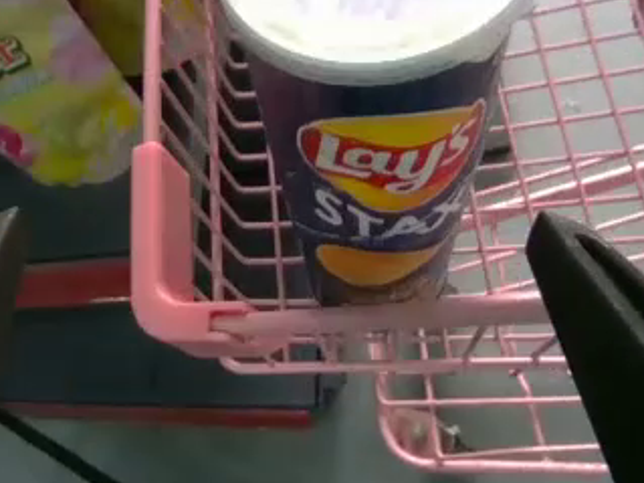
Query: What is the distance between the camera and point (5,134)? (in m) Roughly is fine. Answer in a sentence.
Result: Point (5,134) sits about 0.46 meters away.
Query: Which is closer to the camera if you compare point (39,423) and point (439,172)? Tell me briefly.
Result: Point (439,172), I think.
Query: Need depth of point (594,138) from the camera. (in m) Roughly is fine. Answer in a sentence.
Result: I'd say 1.08 meters.
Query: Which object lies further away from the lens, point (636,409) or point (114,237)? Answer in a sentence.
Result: Point (114,237), it's more distant.
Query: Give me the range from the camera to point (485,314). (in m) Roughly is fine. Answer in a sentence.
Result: Its depth is about 0.20 meters.
